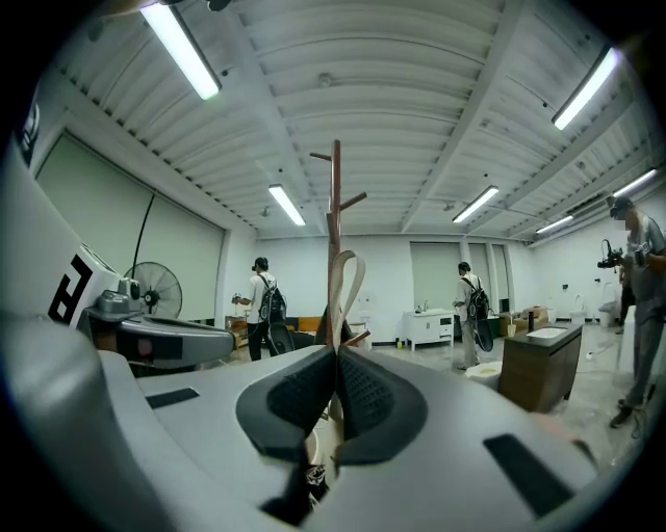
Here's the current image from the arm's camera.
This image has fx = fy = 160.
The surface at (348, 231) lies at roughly 5.11m from the camera.
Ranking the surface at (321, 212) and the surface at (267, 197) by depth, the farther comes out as the surface at (321, 212).
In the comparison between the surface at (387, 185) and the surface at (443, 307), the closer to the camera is the surface at (387, 185).
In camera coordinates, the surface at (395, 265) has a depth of 5.14m.
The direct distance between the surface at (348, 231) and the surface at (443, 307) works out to 4.27m.
